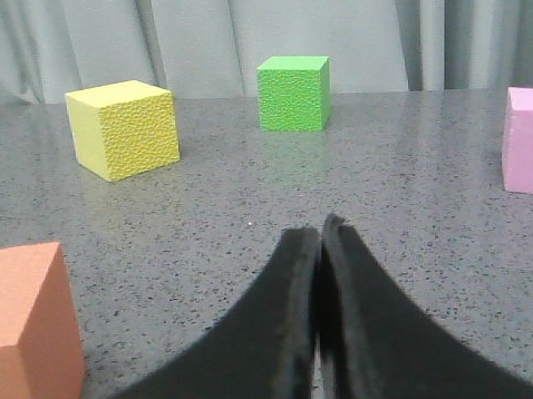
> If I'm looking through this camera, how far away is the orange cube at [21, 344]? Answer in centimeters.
~16 cm
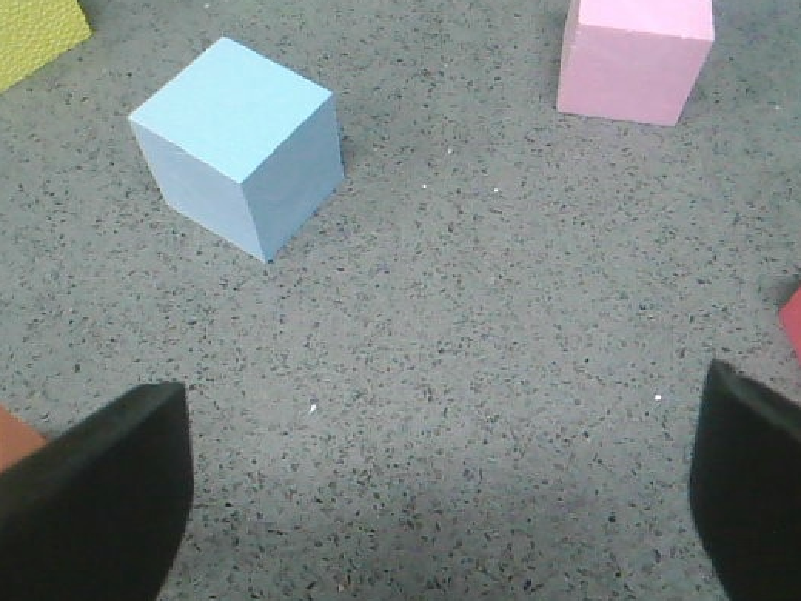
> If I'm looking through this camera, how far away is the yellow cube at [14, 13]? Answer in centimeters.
~37 cm
